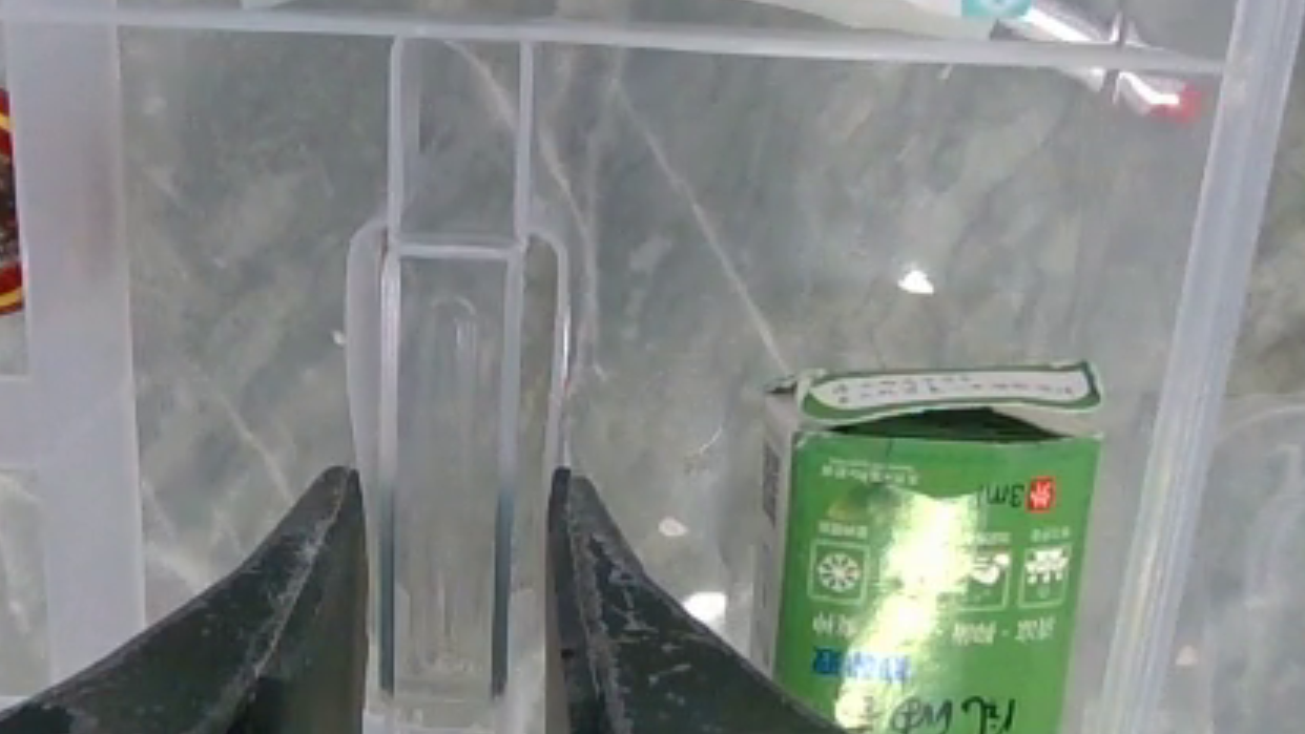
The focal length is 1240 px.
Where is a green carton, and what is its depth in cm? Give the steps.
Position in the image: (931, 493)
Edge pixels: (761, 554), (1082, 554)
Span in the image = 1082 − 761 = 321 px
Physical span ≈ 3.4 cm
Depth = focal length × physical span / span in the image = 1240 × 3.4 / 321 = 13.1 cm
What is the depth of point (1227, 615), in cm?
24.6
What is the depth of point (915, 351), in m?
0.241
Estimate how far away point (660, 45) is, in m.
0.233
